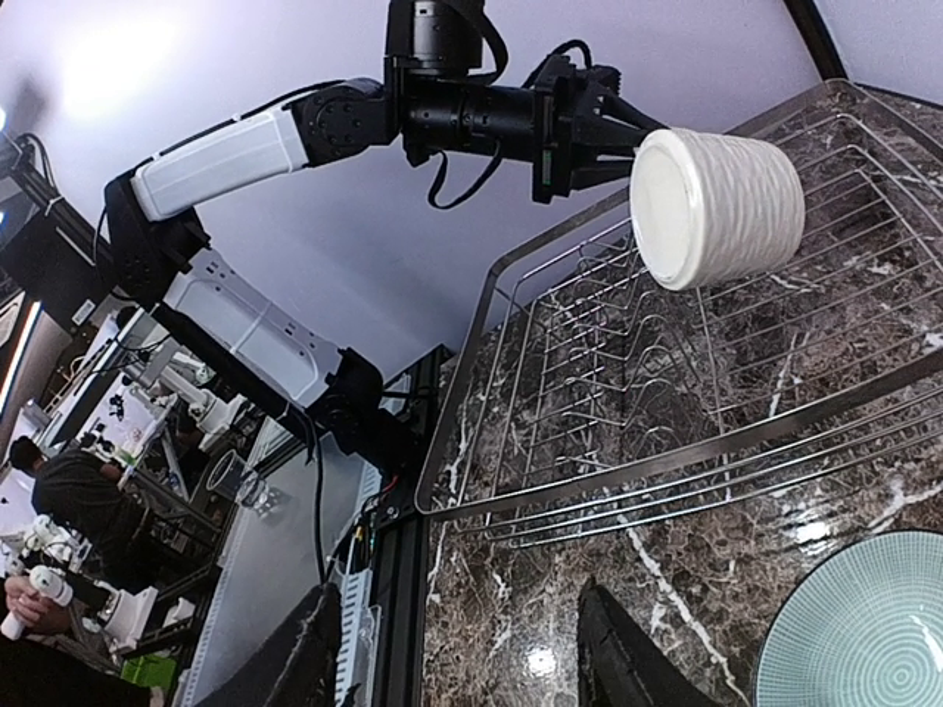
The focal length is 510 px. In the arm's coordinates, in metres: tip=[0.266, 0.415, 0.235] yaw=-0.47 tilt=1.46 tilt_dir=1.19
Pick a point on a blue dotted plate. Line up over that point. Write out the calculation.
Blue dotted plate: pixel (856, 637)
Where the gripper would land: below the picture
Offset right in the picture ≈ 0.076 m
Offset up in the picture ≈ 0.006 m
Picture right, in the arm's axes = (cos(yaw), sin(yaw)) = (cos(-0.47), sin(-0.47)) = (0.892, -0.453)
Picture up, in the arm's axes = (-sin(yaw), cos(yaw)) = (0.453, 0.892)
Move = offset right × picture right + offset up × picture up = 0.076 × (0.892, -0.453) + 0.006 × (0.453, 0.892) = (0.071, -0.029) m
Goal = tip + move = (0.266, 0.415) + (0.071, -0.029) = (0.337, 0.386) m
Length of the move = √(0.071² + (-0.029)²) = 0.077 m
Lined up before the move (within 0.02 m)? 0.077 ≥ 0.02, so no
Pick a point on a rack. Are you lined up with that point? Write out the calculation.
Rack: pixel (621, 404)
Where the gripper would land: below the picture
Offset right in the picture ≈ -0.003 m
Offset up in the picture ≈ 0.282 m
Picture right, in the arm's axes = (cos(yaw), sin(yaw)) = (cos(-0.47), sin(-0.47)) = (0.892, -0.453)
Picture up, in the arm's axes = (-sin(yaw), cos(yaw)) = (0.453, 0.892)
Move = offset right × picture right + offset up × picture up = -0.003 × (0.892, -0.453) + 0.282 × (0.453, 0.892) = (0.125, 0.253) m
Goal = tip + move = (0.266, 0.415) + (0.125, 0.253) = (0.391, 0.668) m
Length of the move = √(0.125² + 0.253²) = 0.282 m
Lined up (within 0.02 m)? 0.282 ≥ 0.02, so no
